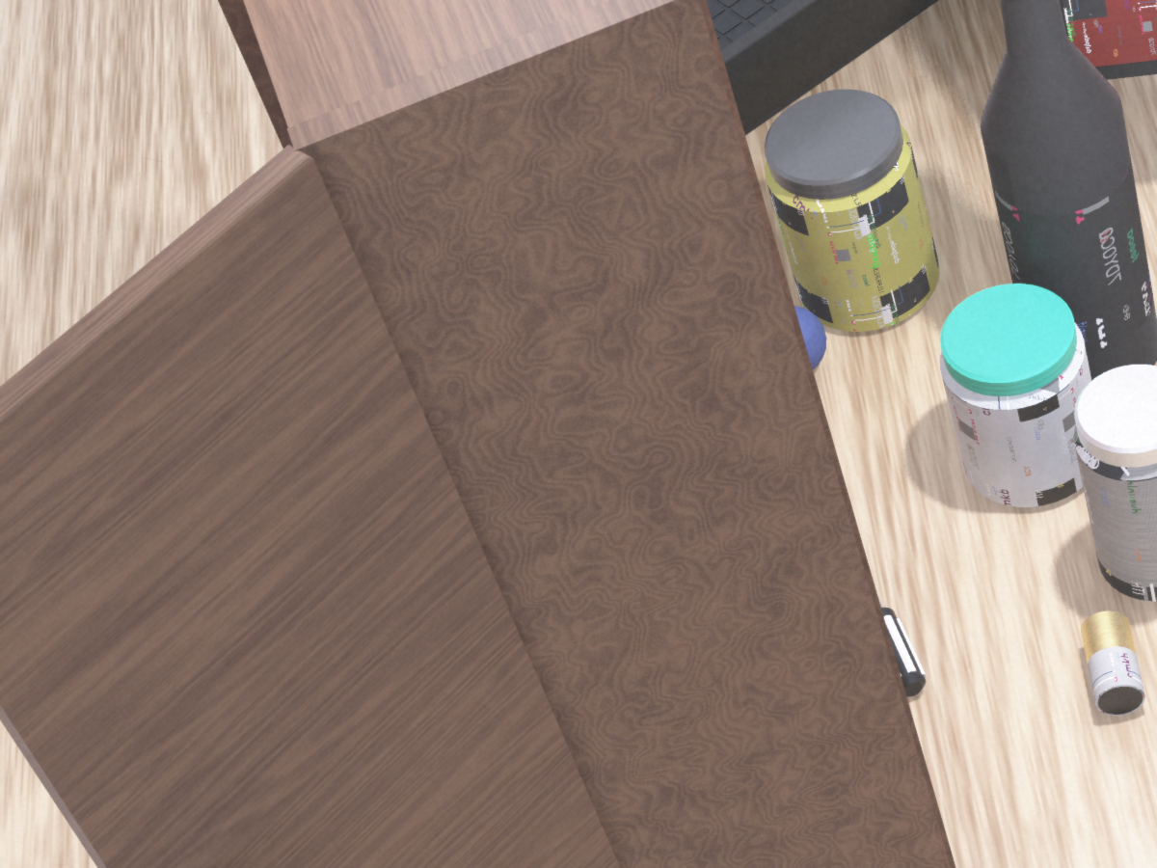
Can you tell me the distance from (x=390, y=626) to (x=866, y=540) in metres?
0.531

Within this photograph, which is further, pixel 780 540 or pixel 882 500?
pixel 882 500

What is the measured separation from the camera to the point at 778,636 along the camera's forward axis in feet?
4.442

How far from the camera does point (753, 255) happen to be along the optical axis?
3.913ft

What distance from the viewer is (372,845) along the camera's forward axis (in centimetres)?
128.6

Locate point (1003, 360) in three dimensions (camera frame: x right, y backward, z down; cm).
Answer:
(22.7, -162.3, -3.9)

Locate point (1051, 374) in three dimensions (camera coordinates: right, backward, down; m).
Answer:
(0.252, -1.619, -0.032)

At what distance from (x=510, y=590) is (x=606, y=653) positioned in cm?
6.8

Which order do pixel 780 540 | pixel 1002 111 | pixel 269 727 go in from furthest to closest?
1. pixel 1002 111
2. pixel 780 540
3. pixel 269 727

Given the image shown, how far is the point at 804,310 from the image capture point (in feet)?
5.860

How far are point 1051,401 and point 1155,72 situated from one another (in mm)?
202

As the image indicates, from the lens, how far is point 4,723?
1120 millimetres

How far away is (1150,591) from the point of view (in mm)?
1616

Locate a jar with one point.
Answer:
[1015, 393]

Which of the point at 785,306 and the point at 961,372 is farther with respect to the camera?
the point at 961,372

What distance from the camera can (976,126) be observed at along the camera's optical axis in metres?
1.906

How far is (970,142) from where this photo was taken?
1898 mm

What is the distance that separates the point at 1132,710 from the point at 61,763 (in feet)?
2.165
